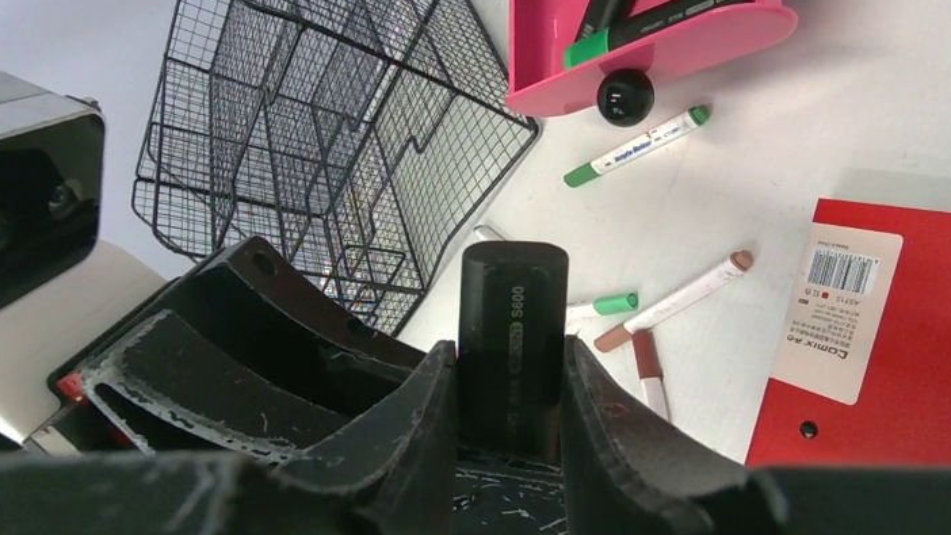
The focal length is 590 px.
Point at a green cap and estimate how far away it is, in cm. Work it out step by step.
Location: (589, 46)
Endpoints: (563, 59), (609, 38)
Apparent size = sqrt((609 - 563)**2 + (59 - 38)**2) = 51 px
True size ~ 2.9 cm
Distance from the camera = focal length * true size / apparent size = 590 * 2.9 / 51 = 33.5 cm
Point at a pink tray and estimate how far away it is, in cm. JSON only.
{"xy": [741, 29], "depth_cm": 25.9}
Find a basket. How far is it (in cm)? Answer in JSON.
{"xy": [337, 137], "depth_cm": 78.5}
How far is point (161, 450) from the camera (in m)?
0.124
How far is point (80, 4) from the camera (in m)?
0.661
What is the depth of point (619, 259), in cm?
40.8
